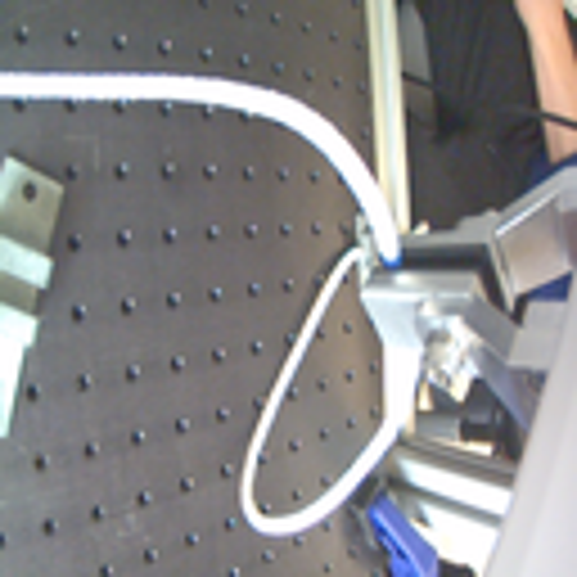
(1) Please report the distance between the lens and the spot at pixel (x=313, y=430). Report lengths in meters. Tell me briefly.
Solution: The spot at pixel (x=313, y=430) sits 0.303 meters from the camera.
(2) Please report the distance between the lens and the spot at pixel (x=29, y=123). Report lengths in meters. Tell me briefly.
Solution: The spot at pixel (x=29, y=123) sits 0.194 meters from the camera.
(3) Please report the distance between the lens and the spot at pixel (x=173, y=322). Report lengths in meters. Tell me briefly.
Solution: The spot at pixel (x=173, y=322) sits 0.242 meters from the camera.
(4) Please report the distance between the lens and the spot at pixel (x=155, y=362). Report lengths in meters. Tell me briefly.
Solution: The spot at pixel (x=155, y=362) sits 0.236 meters from the camera.
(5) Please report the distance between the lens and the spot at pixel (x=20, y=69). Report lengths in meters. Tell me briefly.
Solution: The spot at pixel (x=20, y=69) sits 0.190 meters from the camera.
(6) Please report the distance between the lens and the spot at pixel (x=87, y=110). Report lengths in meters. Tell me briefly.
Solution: The spot at pixel (x=87, y=110) sits 0.211 meters from the camera.
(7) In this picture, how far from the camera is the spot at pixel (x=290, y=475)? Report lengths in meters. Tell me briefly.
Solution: The distance from the camera to the spot at pixel (x=290, y=475) is 0.293 meters.
